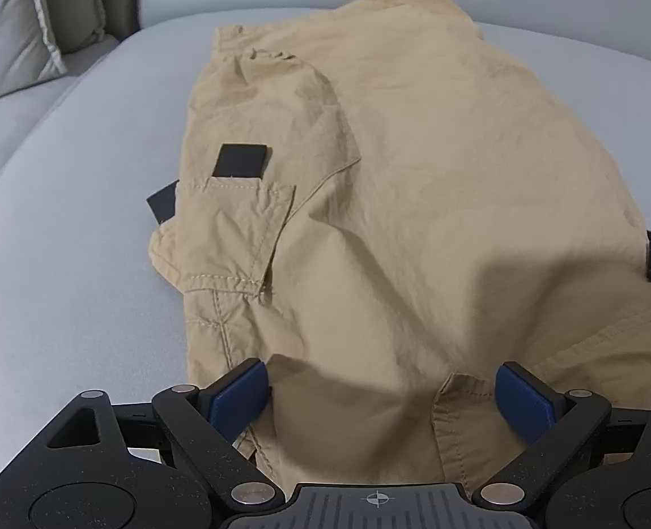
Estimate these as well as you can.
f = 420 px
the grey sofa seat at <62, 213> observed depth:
30.2 centimetres
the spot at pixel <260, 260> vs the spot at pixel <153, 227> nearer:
the spot at pixel <260, 260>
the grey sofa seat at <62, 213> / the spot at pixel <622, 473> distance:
37.4 centimetres
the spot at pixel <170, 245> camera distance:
25.3 centimetres
